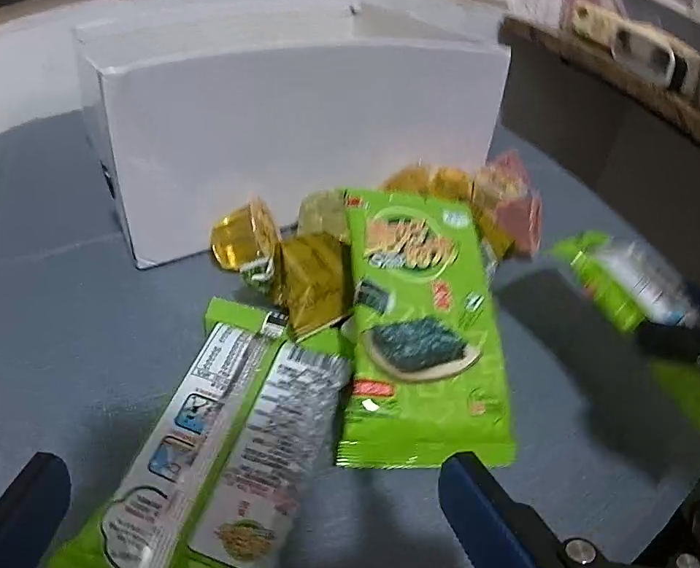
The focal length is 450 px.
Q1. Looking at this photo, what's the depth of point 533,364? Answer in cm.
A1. 23.1

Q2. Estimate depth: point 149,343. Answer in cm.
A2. 20.1

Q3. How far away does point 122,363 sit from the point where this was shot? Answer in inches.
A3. 7.5

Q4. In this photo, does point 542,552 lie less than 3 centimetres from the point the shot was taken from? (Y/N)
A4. N

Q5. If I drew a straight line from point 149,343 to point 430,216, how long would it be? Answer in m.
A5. 0.157

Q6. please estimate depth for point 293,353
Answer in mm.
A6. 193

